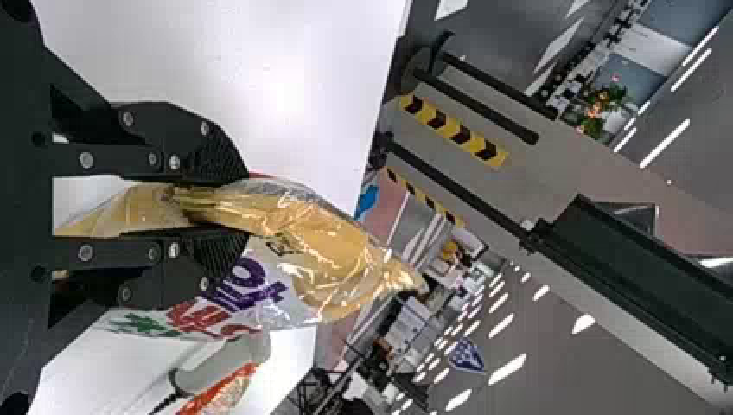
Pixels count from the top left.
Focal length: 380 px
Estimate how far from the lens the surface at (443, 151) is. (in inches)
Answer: Somewhere near 98.5 in.
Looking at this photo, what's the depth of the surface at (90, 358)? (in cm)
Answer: Roughly 39.2 cm from the viewpoint.
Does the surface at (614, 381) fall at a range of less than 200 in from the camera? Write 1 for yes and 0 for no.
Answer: 1
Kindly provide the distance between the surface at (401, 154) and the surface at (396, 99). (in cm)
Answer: It's about 90.1 cm.
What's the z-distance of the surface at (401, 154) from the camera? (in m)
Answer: 1.717 m from the camera.
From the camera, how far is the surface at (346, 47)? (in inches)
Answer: Approximately 16.5 in.
